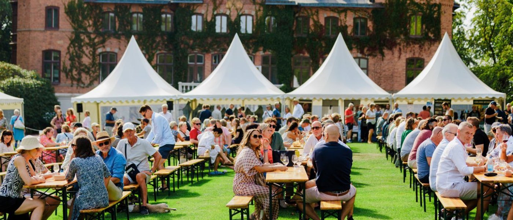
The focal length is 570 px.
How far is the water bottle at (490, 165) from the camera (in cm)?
755.9
